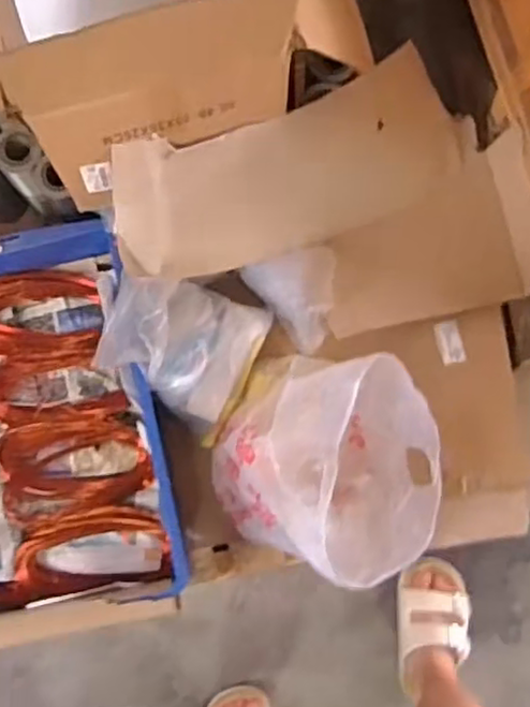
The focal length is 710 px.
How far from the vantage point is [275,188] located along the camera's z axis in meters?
1.225

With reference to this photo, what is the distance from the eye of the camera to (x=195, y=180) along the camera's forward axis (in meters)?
1.148

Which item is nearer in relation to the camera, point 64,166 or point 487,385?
point 64,166

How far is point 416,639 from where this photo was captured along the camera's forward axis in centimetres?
127.9

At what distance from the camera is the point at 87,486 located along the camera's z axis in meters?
1.223

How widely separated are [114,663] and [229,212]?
892mm

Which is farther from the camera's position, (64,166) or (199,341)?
(199,341)

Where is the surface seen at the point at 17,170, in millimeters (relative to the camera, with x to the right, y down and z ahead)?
(-449, -331, 1291)

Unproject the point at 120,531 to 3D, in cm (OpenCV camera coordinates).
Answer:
(-25.1, 31.0, 119.6)

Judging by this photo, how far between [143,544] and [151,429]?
20.7 cm

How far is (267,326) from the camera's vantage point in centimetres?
129.6

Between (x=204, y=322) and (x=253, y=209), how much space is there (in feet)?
0.677

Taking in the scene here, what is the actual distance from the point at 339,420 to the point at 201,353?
0.897 ft

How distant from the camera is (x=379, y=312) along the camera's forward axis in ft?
4.456

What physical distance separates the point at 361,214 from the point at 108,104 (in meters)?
0.529

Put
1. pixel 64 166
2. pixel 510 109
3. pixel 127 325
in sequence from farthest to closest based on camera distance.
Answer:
1. pixel 510 109
2. pixel 127 325
3. pixel 64 166

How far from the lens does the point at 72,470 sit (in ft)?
3.994

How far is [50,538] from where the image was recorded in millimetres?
1179

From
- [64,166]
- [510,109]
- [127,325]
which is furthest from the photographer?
[510,109]

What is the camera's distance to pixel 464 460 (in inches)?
51.64

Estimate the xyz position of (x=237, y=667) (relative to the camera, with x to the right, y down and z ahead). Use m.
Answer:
(-0.053, 0.625, 1.356)

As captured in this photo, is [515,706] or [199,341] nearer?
[199,341]

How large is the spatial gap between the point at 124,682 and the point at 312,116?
1094mm
